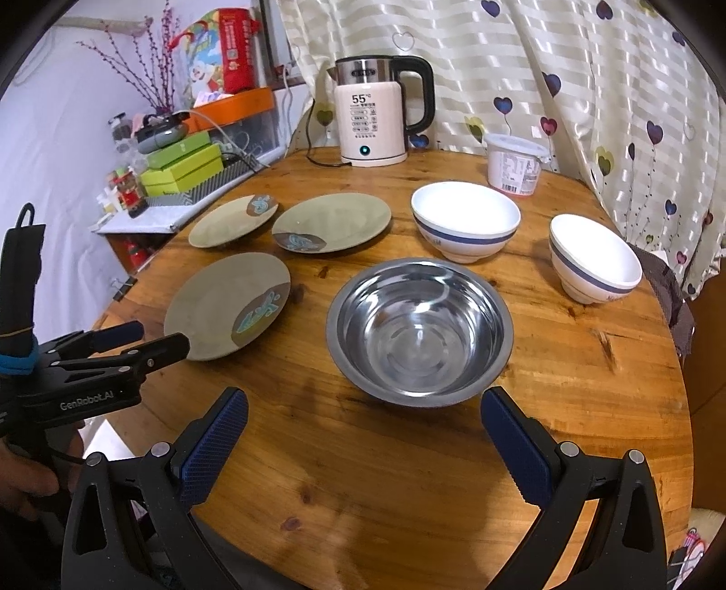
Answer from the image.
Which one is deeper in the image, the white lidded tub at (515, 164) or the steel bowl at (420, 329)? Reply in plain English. Between the steel bowl at (420, 329) and the white lidded tub at (515, 164), the more distant from the lens is the white lidded tub.
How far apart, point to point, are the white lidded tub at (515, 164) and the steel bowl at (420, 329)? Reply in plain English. The vector from the white lidded tub at (515, 164) to the steel bowl at (420, 329) has a length of 33.4 cm.
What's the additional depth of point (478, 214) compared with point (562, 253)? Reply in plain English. In this image, point (478, 214) is behind point (562, 253) by roughly 7.7 cm.
